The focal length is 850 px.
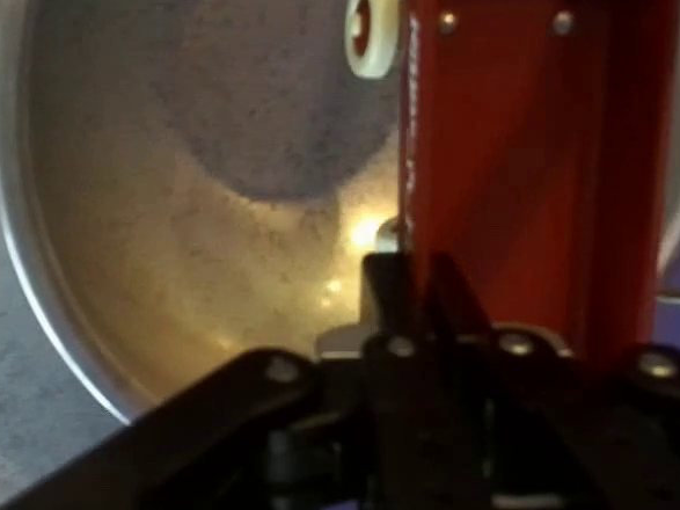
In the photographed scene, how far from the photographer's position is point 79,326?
0.561 feet

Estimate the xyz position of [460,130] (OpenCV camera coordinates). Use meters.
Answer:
(0.024, -0.025, 0.173)

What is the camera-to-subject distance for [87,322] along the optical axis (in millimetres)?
174

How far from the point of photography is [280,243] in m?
0.27

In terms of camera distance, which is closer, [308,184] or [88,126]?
[88,126]

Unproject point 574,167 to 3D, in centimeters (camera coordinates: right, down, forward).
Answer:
(4.7, -1.8, 17.8)

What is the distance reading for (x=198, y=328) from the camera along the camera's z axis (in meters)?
0.23

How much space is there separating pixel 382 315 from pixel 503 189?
0.160 feet

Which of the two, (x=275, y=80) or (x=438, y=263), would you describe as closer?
(x=438, y=263)

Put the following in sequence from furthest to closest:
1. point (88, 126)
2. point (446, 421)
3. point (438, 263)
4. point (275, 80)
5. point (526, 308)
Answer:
point (275, 80)
point (88, 126)
point (526, 308)
point (438, 263)
point (446, 421)

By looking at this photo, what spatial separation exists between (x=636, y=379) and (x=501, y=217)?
61mm

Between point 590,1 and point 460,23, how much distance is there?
0.084 ft

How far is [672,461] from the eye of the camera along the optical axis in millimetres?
99

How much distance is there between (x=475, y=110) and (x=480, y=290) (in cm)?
3.7

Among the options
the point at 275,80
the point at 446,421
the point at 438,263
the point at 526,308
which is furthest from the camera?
the point at 275,80

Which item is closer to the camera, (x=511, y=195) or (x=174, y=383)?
(x=511, y=195)

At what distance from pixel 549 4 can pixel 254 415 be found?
105 mm

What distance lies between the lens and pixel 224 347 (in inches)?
9.49

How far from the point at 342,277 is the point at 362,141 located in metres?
0.04

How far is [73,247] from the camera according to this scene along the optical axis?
18.3cm

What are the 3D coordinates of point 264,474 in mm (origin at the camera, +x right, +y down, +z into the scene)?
(-11, 31, 122)

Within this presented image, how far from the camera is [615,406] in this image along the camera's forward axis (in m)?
0.11

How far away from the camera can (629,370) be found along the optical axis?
12.5cm
